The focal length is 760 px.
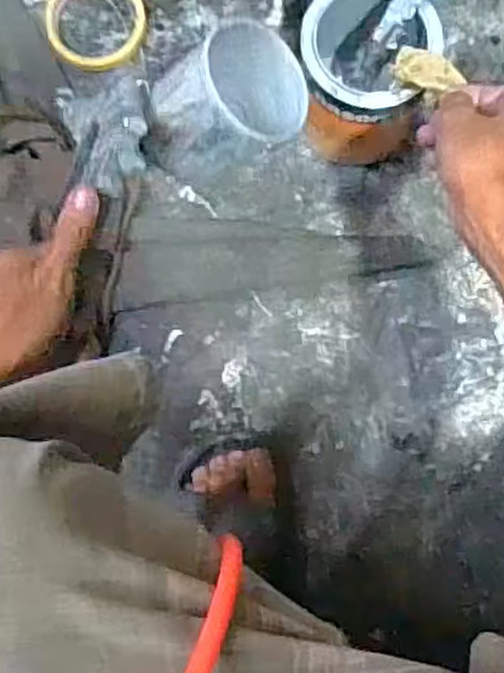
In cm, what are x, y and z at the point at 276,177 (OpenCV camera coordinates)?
(2.4, -14.9, 71.4)

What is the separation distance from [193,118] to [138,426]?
0.20 metres

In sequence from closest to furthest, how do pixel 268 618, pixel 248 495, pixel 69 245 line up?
pixel 268 618, pixel 69 245, pixel 248 495

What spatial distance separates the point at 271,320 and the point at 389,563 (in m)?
0.25

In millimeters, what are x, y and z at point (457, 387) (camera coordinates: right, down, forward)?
(192, 48, 699)

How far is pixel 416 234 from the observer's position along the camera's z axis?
701mm

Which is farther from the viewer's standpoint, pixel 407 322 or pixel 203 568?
pixel 407 322

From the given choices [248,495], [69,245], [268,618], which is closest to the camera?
[268,618]

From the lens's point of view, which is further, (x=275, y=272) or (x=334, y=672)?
(x=275, y=272)

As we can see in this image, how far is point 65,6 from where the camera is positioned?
73.1 centimetres

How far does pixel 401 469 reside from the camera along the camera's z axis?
0.70 m

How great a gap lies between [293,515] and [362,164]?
0.33m

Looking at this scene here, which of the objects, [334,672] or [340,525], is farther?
[340,525]

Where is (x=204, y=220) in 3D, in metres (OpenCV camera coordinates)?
(-0.044, -0.109, 0.713)

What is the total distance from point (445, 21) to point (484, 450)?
40.6 cm

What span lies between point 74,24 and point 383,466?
51.0 centimetres

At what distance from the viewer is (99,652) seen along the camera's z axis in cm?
25.8

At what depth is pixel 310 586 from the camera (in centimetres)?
70.0

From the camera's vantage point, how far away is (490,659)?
1.576 feet

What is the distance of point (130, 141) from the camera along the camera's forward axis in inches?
18.37

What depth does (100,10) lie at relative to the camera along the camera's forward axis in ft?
2.41

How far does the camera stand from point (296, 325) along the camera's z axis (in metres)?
0.72

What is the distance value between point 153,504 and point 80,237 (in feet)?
0.68
